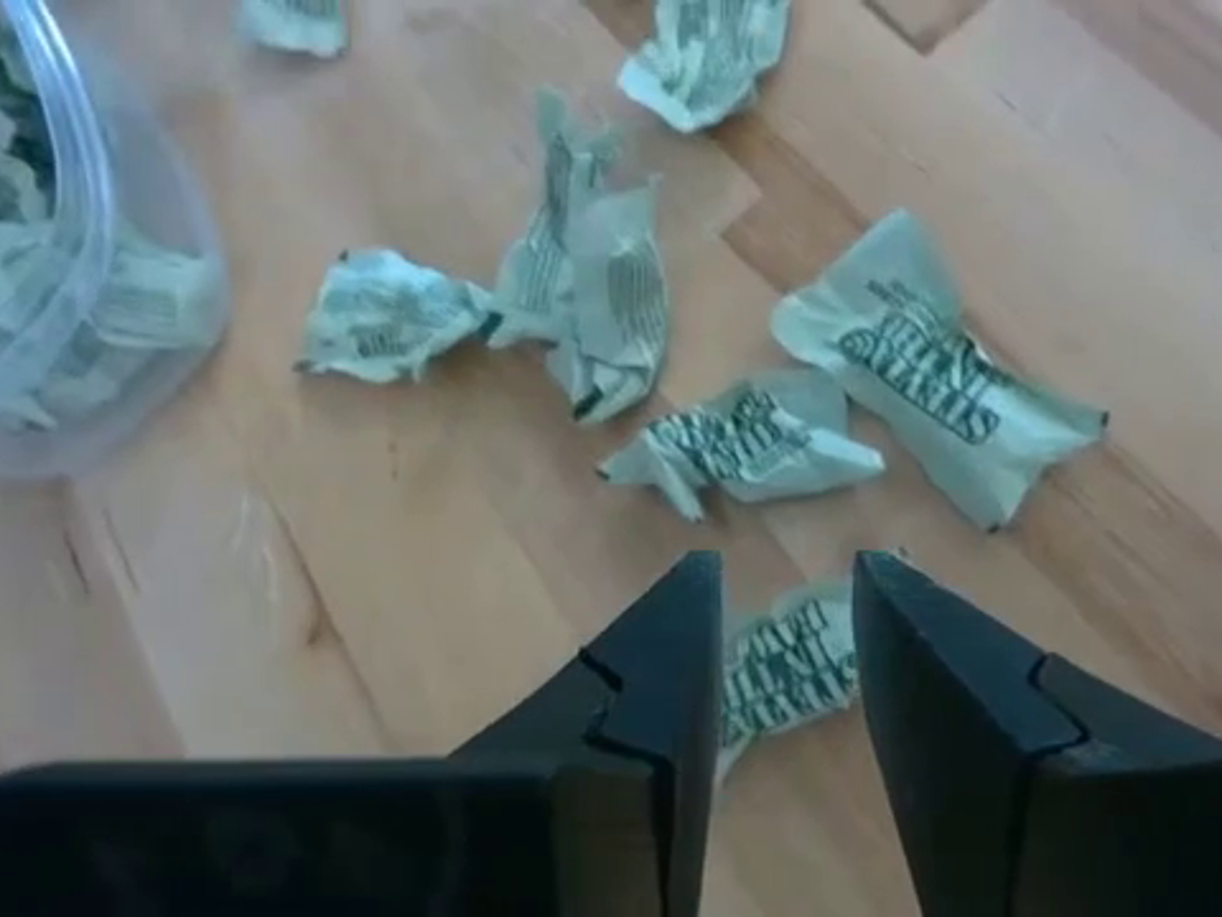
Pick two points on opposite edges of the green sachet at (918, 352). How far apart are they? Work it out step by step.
Real size ~ 5.4 cm
Edge pixels: (833, 266), (1038, 475)
Apparent size = sqrt((1038 - 833)**2 + (475 - 266)**2) = 293 px
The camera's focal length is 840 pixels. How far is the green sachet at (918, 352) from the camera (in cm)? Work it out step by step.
Distance = focal length * real size / apparent size = 840 * 5.4 / 293 = 15.5 cm
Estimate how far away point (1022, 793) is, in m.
0.06
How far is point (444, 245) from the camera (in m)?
0.20
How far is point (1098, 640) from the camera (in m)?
0.14
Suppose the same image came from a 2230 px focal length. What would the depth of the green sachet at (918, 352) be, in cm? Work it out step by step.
Distance = focal length * real size / apparent size = 2230 * 5.4 / 293 = 41.1 cm
